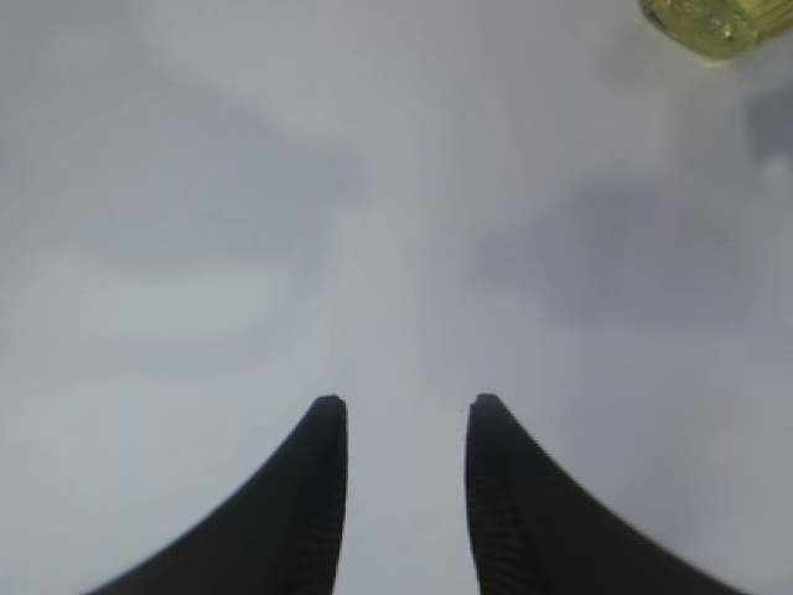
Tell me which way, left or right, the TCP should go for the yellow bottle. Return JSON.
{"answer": "right"}
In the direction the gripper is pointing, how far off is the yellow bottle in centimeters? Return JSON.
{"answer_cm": 19.3}
